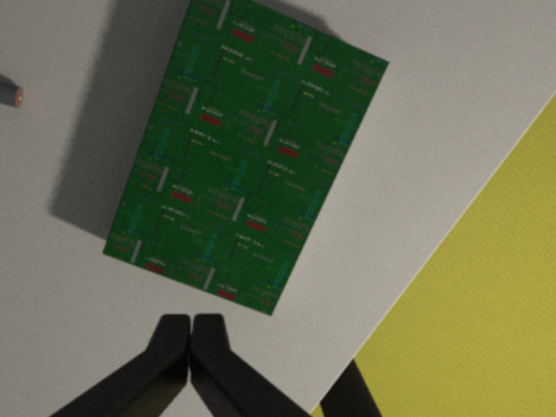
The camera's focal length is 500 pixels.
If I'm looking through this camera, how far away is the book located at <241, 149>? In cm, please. 33.6 cm
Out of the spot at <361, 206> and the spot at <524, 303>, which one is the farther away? the spot at <524, 303>
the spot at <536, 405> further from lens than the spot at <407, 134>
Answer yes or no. yes
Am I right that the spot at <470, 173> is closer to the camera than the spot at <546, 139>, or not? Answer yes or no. yes
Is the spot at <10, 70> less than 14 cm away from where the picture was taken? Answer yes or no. no
